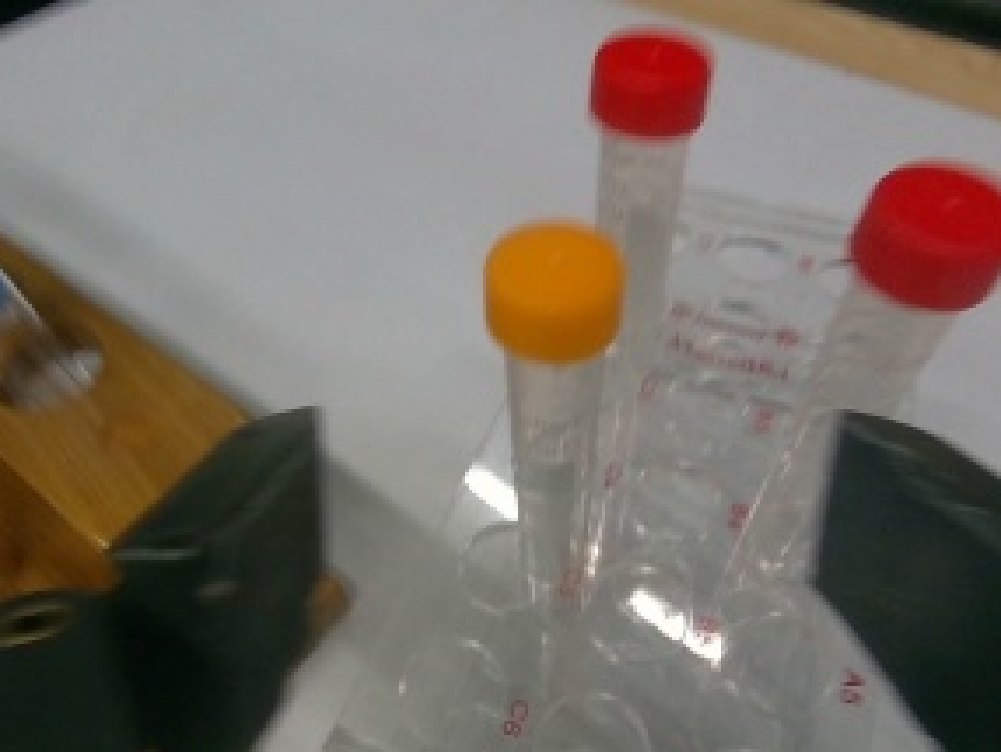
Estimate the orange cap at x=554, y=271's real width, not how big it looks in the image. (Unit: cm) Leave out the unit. 1.9
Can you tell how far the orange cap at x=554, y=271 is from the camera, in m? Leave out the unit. 0.109
